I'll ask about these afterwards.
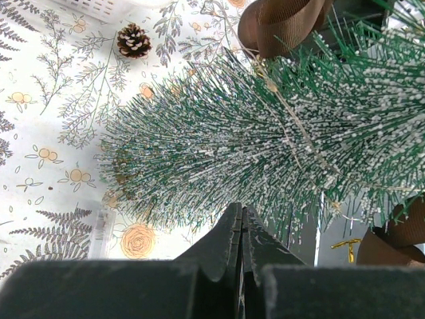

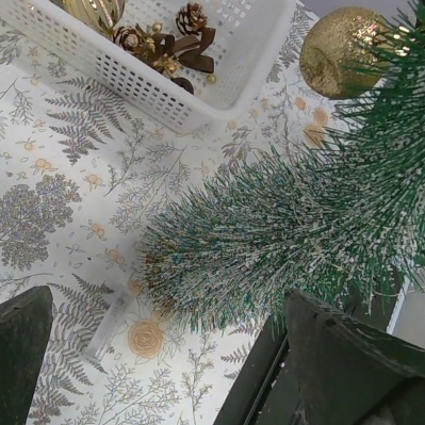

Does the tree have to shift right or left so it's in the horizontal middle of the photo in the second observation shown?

left

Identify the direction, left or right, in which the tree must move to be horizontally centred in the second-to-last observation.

left

